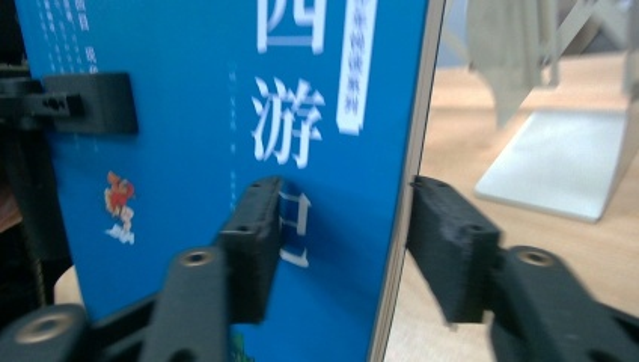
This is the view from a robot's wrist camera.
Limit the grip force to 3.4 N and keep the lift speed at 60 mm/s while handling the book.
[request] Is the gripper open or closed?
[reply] Partly open, around the book.
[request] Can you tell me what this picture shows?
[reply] A robot gripper's black fingers are at a blue book with white Chinese characters on its cover, with a light wooden surface and pale objects behind it.
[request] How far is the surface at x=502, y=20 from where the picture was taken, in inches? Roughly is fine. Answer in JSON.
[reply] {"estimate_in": 10}
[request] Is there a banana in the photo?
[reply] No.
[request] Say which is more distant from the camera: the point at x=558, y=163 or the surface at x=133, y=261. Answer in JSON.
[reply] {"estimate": "point at x=558, y=163"}
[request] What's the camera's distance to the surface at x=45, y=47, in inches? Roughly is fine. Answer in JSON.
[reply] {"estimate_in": 6}
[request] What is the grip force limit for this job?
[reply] The grip force limit is 3.4 N.
